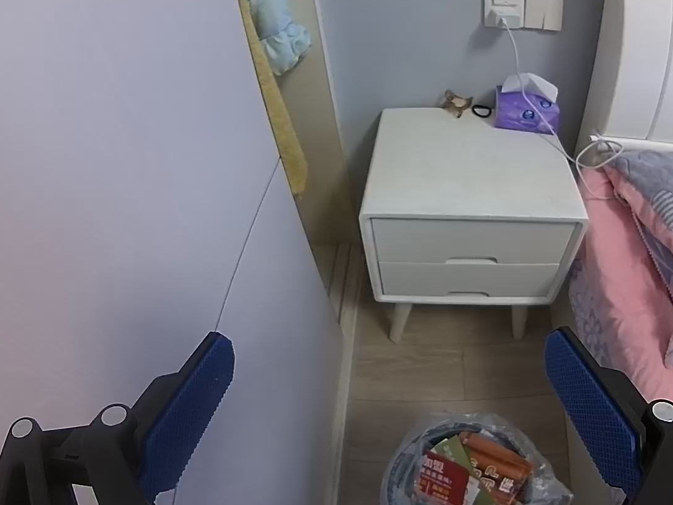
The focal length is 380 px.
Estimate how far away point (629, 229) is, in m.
0.613
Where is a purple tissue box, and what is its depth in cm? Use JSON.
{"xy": [526, 109], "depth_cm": 71.9}
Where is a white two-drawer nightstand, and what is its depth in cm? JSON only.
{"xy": [472, 208], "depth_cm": 61.3}
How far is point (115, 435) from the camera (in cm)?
5.3
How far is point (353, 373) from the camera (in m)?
0.942
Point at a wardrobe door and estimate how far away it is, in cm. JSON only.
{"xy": [81, 134], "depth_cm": 17.3}
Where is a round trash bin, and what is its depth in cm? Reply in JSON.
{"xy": [469, 497], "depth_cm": 48.4}
